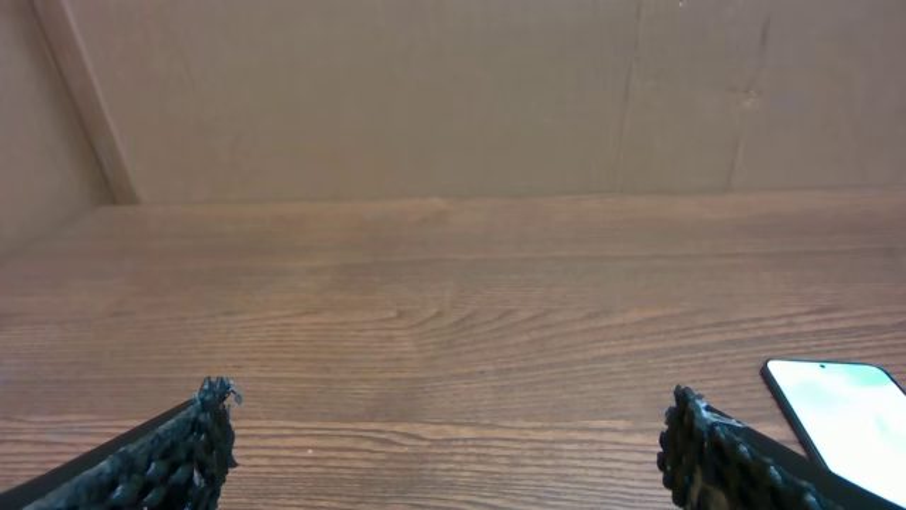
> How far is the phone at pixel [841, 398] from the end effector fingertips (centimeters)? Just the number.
32.5
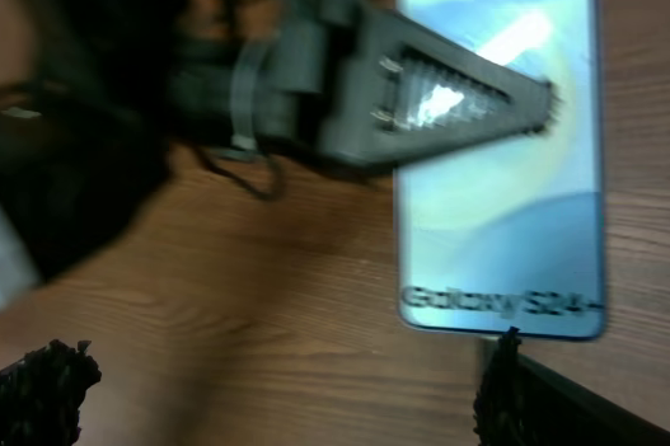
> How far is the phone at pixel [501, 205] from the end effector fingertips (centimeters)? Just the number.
12.0
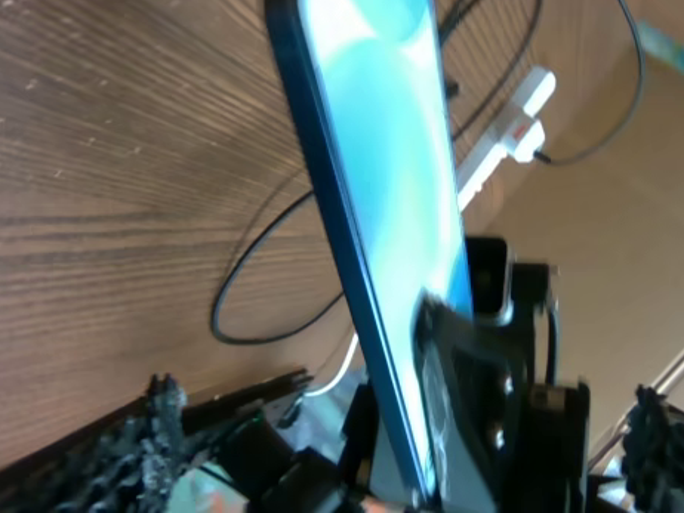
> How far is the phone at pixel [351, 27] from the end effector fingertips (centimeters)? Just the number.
7.8
